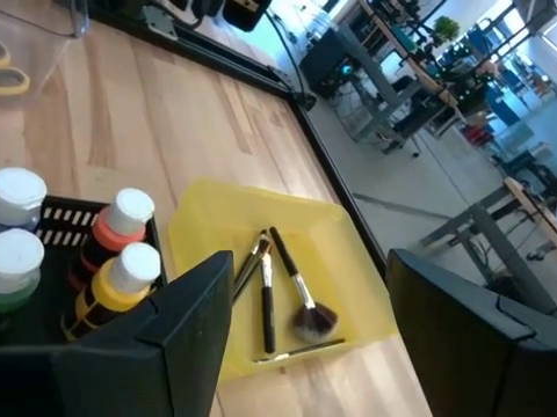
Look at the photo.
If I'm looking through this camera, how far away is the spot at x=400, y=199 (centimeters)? approx. 338.0 cm
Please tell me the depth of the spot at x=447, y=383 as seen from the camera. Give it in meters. approx. 0.077 m
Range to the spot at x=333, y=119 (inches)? approx. 138.9 in
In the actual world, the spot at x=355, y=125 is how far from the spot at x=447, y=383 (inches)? approx. 145.9 in
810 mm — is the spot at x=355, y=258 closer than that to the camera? yes
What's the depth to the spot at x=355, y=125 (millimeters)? approx. 3619 mm
